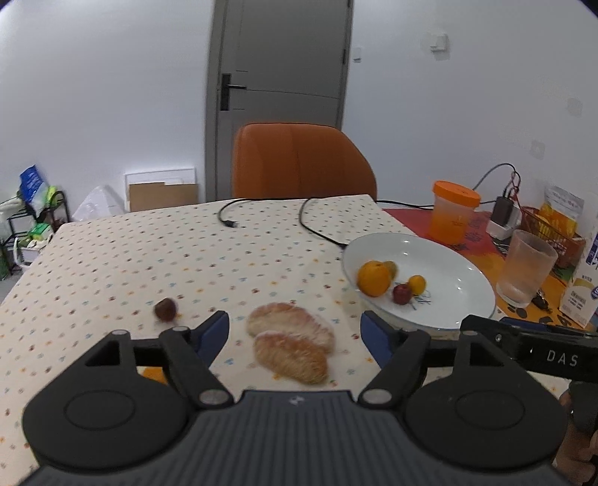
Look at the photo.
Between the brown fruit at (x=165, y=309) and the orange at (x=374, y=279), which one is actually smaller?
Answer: brown fruit
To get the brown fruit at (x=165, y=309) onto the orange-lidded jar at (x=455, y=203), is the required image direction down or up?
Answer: up
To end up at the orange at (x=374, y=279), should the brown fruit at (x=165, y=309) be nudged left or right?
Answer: right
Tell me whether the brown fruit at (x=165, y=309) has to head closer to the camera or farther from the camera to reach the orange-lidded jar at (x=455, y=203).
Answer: farther
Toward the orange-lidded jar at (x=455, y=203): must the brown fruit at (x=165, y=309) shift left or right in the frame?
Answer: right
